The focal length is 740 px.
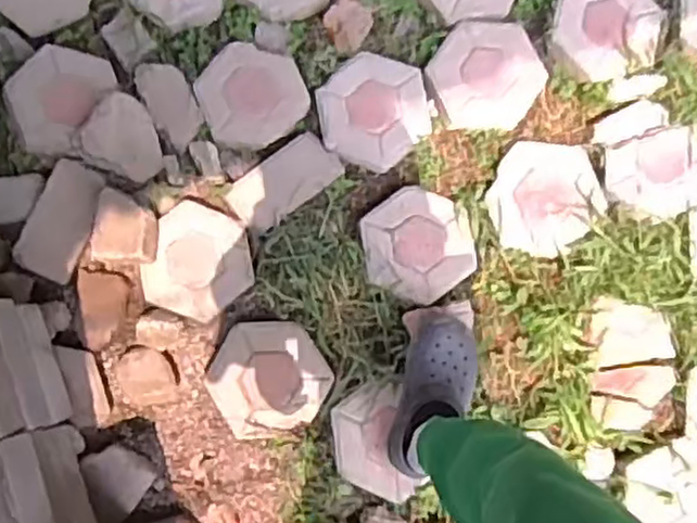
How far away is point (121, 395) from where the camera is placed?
123.3 cm

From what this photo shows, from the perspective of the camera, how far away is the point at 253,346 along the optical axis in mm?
1230

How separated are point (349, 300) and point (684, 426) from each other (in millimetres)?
605

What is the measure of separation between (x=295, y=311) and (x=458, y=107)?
0.483 m

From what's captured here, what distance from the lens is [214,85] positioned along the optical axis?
1.365 metres

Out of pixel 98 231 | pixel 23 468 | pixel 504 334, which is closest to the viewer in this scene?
pixel 23 468

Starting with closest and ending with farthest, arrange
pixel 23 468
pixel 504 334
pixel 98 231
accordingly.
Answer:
pixel 23 468 → pixel 98 231 → pixel 504 334

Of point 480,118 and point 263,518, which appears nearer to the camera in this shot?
point 263,518

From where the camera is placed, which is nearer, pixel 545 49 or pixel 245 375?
pixel 245 375

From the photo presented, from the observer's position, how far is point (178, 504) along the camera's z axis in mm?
1214

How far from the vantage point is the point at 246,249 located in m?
1.294

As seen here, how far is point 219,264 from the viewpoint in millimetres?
1276

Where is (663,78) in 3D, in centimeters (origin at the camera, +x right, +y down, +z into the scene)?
(56.2, -32.7, 141.3)

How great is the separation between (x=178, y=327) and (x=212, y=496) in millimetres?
296

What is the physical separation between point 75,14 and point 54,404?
0.730 meters

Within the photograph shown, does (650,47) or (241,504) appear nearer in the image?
(241,504)

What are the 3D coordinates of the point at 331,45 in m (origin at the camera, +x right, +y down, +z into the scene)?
(-0.033, -0.398, 1.385)

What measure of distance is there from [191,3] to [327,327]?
2.147 ft

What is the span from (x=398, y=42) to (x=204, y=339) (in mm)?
661

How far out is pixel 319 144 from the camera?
1.356 metres

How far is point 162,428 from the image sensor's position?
123.1cm

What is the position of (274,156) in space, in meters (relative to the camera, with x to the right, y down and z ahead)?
(-0.137, -0.190, 1.350)

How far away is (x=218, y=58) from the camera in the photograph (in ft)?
4.520
